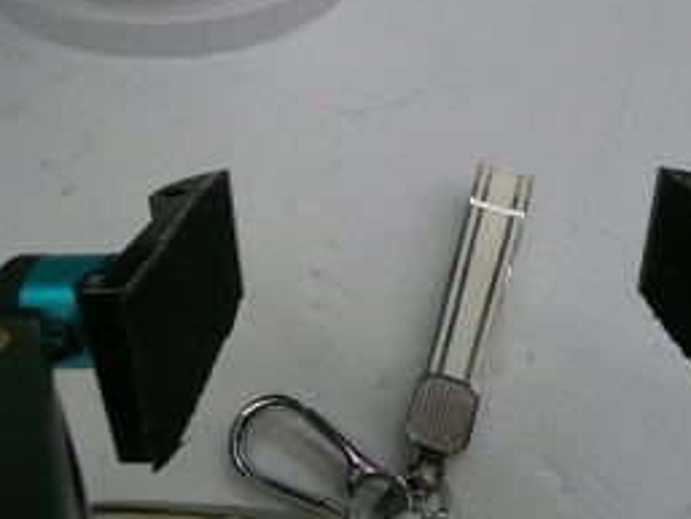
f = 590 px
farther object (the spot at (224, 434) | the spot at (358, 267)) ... The spot at (358, 267).
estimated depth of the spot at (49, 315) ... 8.2 cm.
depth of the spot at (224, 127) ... 20.7 cm.
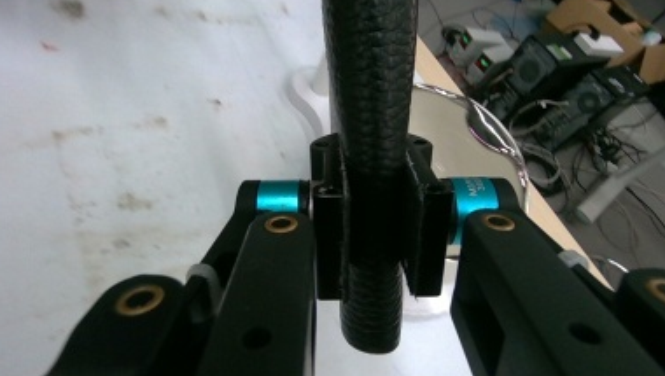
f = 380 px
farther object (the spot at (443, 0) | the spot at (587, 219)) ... The spot at (443, 0).
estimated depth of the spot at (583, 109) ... 143.8 cm.
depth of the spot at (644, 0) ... 228.4 cm.
